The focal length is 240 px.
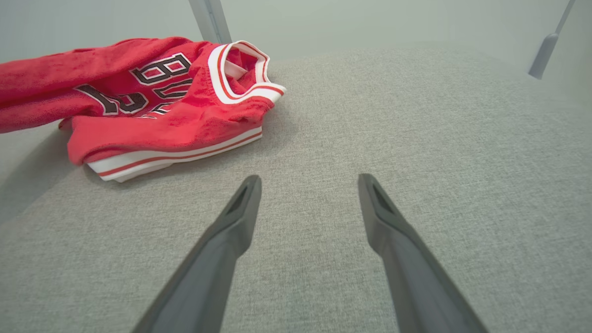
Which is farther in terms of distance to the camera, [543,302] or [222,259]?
[543,302]

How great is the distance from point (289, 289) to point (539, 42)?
97.7 centimetres

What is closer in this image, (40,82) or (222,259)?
(222,259)

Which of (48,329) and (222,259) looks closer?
(222,259)

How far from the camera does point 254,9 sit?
1.805 feet

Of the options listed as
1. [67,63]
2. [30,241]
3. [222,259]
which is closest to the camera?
[222,259]

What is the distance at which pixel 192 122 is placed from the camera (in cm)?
19.1

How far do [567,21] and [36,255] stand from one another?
1.152 meters

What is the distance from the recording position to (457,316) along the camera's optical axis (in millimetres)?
54

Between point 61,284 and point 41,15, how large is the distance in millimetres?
714

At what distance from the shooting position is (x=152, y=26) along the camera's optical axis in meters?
0.563

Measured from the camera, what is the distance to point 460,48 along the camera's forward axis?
0.339m

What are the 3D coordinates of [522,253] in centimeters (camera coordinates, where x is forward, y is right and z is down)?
(13.9, 13.5, 5.2)

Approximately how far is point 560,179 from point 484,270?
10.6 centimetres

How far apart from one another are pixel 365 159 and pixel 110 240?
199 millimetres

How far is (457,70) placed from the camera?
0.949ft

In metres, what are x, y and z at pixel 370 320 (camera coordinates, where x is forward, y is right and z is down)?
(0.127, 0.039, 0.081)

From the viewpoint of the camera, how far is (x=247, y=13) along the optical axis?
55.4cm

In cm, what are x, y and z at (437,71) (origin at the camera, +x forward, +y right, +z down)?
(29.3, 17.5, -11.8)

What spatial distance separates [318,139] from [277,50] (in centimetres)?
48.8

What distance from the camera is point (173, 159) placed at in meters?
0.200

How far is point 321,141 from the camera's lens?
8.54 inches

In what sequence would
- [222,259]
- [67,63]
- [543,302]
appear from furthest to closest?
1. [67,63]
2. [543,302]
3. [222,259]
